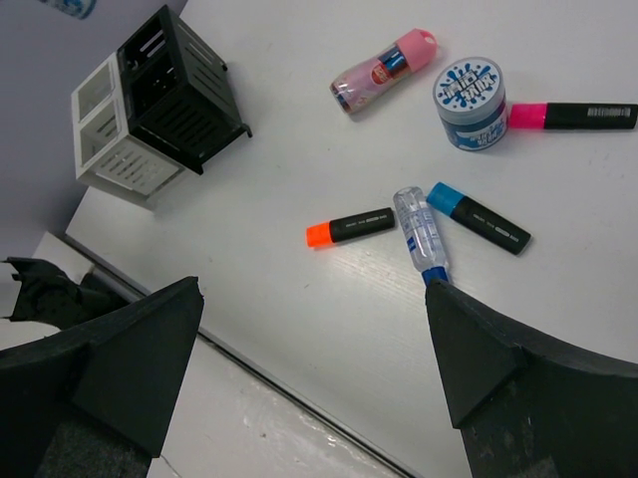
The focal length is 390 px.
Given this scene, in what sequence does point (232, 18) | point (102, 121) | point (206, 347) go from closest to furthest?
point (206, 347) → point (102, 121) → point (232, 18)

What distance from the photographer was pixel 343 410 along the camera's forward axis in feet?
1.29

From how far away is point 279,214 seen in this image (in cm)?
51.1

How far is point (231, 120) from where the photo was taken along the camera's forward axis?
1.826 feet

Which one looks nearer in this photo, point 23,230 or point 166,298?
point 166,298

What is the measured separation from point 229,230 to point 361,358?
0.851 feet

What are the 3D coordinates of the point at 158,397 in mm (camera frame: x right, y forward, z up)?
(-49, 113, -47)

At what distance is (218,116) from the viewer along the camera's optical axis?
1.772 ft

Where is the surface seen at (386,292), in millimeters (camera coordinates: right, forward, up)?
(61, 412, -59)

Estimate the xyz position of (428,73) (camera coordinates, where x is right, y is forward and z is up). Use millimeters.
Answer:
(121, 471, 197)

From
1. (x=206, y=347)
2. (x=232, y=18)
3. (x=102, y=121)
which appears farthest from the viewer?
(x=232, y=18)

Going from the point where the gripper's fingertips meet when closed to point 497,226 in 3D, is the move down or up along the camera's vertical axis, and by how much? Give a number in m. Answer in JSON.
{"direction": "up", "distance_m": 0.028}

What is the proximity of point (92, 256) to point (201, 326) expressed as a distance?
0.31m

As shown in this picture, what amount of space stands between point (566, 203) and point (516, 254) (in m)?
0.07

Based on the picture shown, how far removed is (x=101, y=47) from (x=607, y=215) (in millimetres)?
865

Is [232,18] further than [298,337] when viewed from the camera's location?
Yes

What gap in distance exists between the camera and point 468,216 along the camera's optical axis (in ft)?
1.25

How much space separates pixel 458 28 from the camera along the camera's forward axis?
1.549ft

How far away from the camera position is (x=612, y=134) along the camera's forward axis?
357 mm

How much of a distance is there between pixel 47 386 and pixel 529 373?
0.286ft

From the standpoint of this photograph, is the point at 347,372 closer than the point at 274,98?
Yes

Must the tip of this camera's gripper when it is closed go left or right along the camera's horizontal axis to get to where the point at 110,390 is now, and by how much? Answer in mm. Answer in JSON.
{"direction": "left", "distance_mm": 44}

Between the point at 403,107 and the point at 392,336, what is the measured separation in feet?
0.89

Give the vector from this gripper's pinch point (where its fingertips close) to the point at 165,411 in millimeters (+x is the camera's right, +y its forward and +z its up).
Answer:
(-43, -31, -34)

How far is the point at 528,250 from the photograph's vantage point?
0.36 meters

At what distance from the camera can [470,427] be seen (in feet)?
0.34

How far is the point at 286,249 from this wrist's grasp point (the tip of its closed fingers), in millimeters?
342
